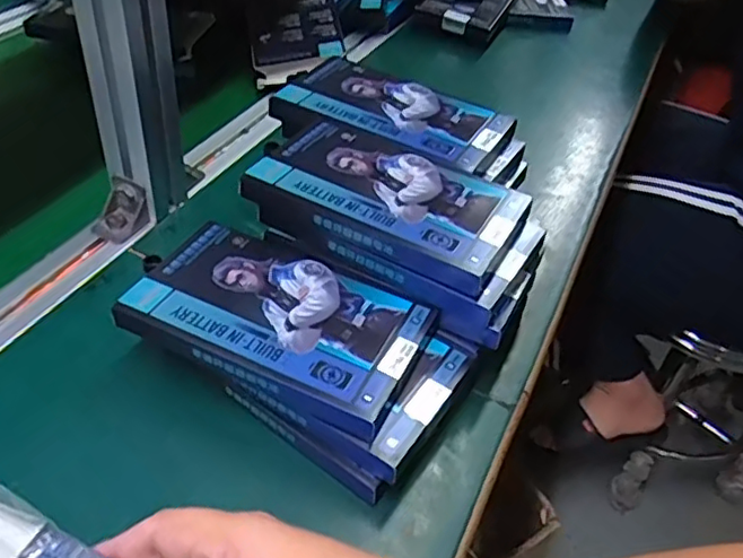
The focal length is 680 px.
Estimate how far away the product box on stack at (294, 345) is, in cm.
40.2
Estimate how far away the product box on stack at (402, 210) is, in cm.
44.5
